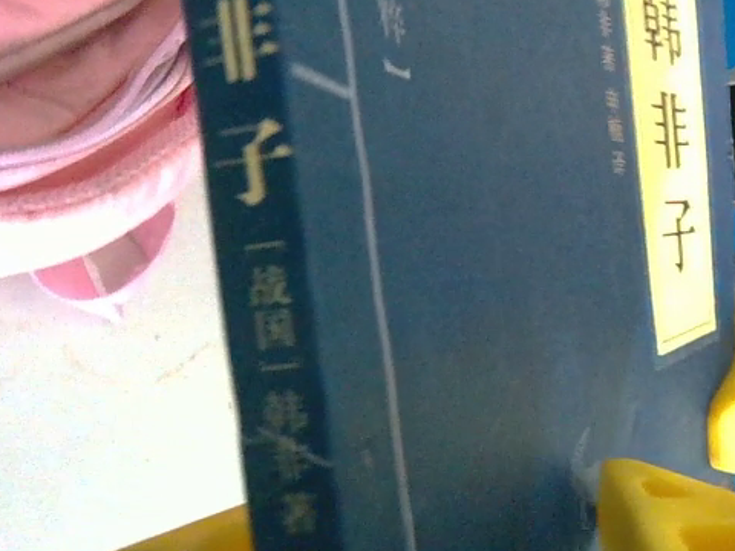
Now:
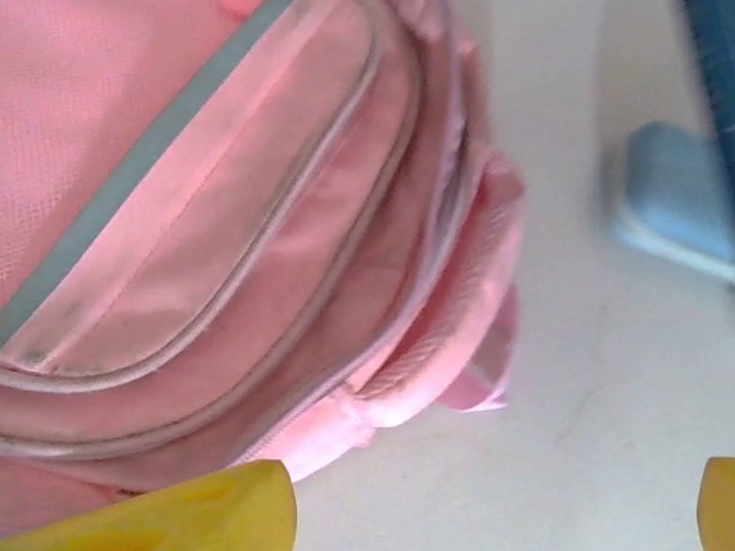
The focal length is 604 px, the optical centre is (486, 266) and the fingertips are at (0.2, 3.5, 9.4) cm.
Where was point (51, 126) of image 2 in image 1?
out of view
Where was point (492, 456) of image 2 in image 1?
[79, 369]
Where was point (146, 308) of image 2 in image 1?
out of view
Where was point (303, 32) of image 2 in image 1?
out of view
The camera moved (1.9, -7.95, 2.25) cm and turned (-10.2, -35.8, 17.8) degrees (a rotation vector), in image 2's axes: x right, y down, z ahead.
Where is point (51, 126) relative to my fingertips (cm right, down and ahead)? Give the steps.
Match in image 1: out of view, so can't triangulate
Depth by eye ≈ 22.7 cm
Right of the camera ≈ -16.6 cm
Down from the camera ≈ -5.4 cm
From the fingertips = (right, down, depth) − fingertips = (-16.6, -5.4, 22.7) − (0.2, 3.5, 9.4) = (-16.8, -8.9, 13.3) cm
Between the fingers? no
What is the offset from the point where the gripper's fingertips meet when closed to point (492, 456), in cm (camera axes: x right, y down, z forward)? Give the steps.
Match in image 1: (79, 369)
Lens distortion: small
Corrected for the turn = (79, 369) rotated by (10.2, 35.8, -17.8) degrees = (529, 296)
Disparity in y = 296 − 456 = -160 px
Pixels from centre = 296 − 266 = 30 px
Depth = (focal length × move down − pixels from centre × move ahead) ÷ disparity = (604 × (-7.95) − 30 × 2.25) ÷ (-160) = (-4801.8 − 67.5) ÷ (-160) = -4869.3 ÷ (-160) = 30.4 cm
Right of the camera = (x − centre x) × depth ÷ focal length = (492 − 486) × 30.4 ÷ 604 = 0.3 cm
Down from the camera = (y − centre y) × depth ÷ focal length = (456 − 266) × 30.4 ÷ 604 = 9.6 cm
From the fingertips = (right, down, depth) − fingertips = (0.3, 9.6, 30.4) − (0.2, 3.5, 9.4) = (0.1, 6.1, 21.0) cm
Between the fingers? no
